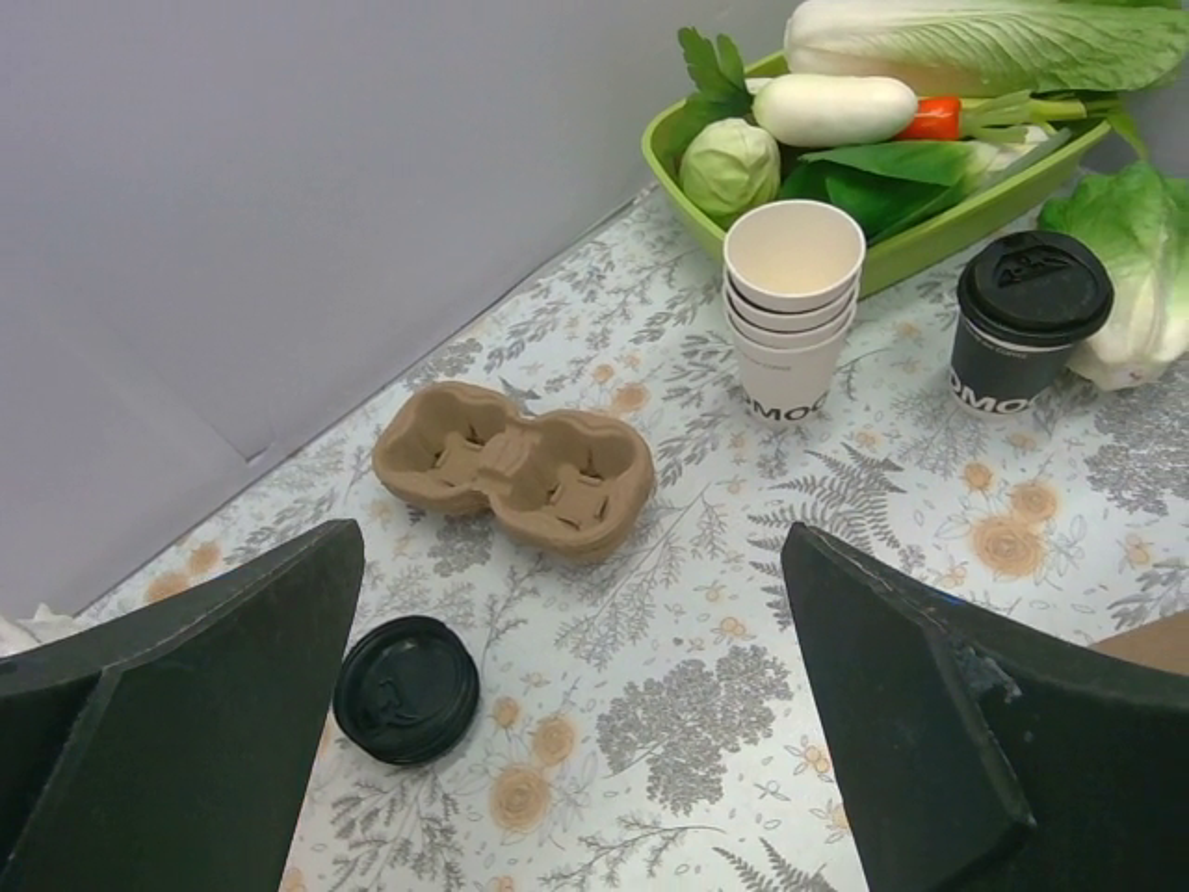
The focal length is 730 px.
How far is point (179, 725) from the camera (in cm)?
8.3
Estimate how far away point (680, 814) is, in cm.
44.3
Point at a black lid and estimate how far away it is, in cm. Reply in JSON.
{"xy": [405, 692], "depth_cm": 48.1}
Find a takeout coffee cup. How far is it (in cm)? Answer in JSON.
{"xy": [794, 255], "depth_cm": 47.4}
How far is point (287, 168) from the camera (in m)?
0.54
